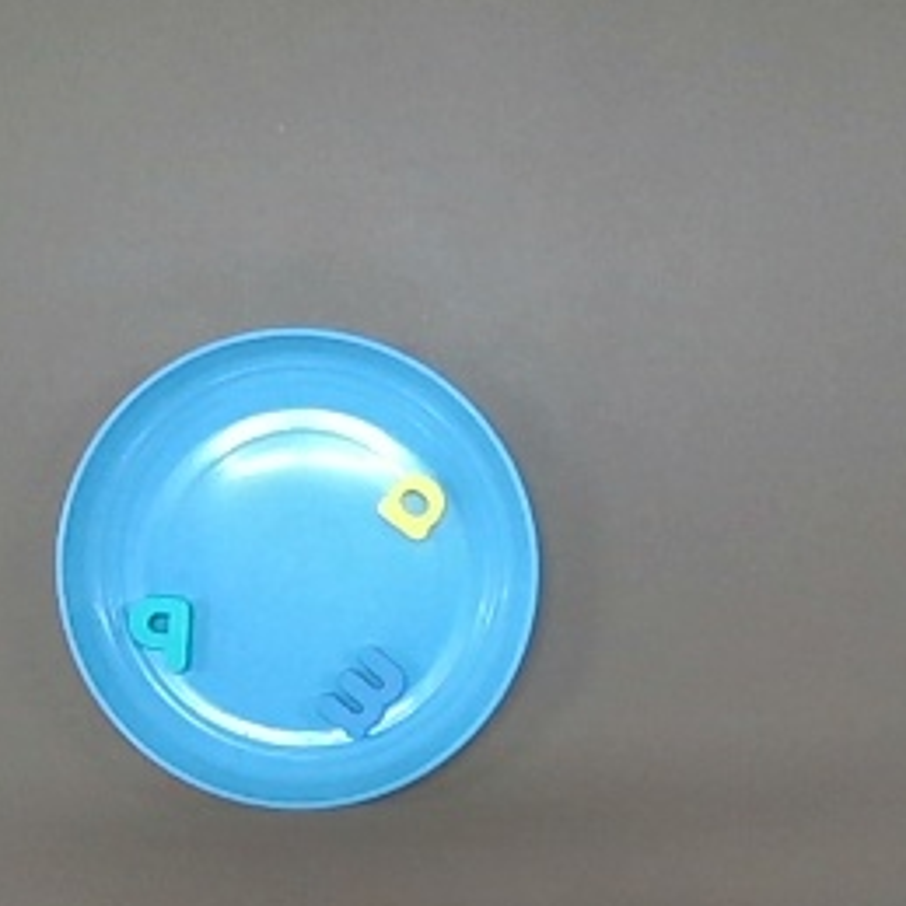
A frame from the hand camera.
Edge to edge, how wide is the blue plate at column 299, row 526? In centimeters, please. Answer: Around 19.6 centimeters
